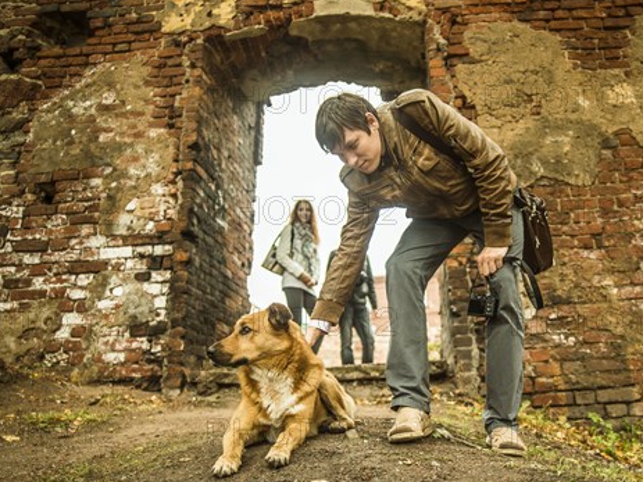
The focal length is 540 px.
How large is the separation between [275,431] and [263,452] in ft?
0.55

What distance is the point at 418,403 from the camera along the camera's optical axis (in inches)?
96.4

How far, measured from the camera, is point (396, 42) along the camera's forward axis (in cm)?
552

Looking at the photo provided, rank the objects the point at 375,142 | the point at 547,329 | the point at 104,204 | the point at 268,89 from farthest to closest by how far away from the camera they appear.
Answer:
the point at 268,89 > the point at 104,204 > the point at 547,329 > the point at 375,142

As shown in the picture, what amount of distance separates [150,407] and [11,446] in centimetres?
109

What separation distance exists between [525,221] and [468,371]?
7.01 feet

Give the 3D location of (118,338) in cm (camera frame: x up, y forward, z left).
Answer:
(-82, 464, 171)

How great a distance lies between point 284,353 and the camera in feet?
8.81

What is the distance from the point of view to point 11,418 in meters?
3.72

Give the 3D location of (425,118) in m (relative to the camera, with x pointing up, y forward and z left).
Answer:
(0.54, 2.39, -0.46)

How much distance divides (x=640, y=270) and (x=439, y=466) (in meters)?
3.04

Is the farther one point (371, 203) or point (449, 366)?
point (449, 366)

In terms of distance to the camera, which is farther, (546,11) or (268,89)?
(268,89)

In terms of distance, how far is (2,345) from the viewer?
469cm

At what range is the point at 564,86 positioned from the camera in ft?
15.8

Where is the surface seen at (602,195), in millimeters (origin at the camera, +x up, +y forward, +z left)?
(382, 4446, -2339)

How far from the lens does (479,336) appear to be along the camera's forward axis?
4.42 m

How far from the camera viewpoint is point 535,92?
190 inches

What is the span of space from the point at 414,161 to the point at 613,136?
305 cm

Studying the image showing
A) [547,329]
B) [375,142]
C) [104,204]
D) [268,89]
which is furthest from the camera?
[268,89]

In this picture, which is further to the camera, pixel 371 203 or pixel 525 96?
pixel 525 96

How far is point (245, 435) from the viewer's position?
98.3 inches

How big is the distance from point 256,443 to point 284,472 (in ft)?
1.67
